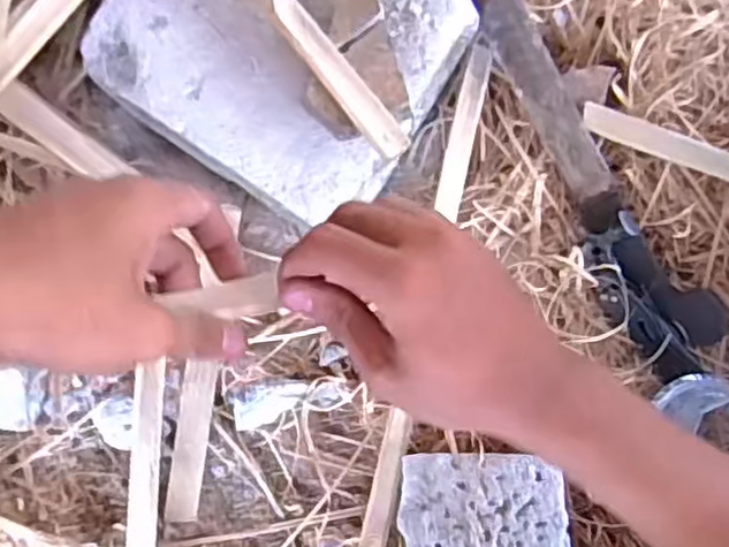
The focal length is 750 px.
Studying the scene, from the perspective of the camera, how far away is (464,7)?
1.823 ft

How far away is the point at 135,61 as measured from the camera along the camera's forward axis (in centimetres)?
55.0

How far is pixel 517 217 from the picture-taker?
574mm

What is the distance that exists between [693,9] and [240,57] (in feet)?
1.031

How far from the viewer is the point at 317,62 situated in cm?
50.9

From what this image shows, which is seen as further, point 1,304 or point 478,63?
point 478,63

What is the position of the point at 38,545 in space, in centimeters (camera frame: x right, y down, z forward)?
(-22.3, 19.4, 54.6)

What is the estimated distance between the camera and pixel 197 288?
0.378m

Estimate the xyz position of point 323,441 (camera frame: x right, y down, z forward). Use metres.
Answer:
(-0.030, 0.133, 0.583)

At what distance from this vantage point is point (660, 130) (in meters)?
0.544

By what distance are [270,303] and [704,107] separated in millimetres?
366

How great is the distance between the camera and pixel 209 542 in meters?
0.564

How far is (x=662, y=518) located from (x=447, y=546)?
207mm

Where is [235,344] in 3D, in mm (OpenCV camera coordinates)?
(-58, 36, 368)

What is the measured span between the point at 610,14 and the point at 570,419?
36.3cm

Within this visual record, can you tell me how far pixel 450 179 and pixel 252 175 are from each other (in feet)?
0.474

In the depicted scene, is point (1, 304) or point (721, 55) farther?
point (721, 55)

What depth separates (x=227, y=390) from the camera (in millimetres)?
585

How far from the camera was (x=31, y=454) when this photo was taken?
0.569 metres

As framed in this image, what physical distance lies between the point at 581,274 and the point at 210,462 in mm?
313
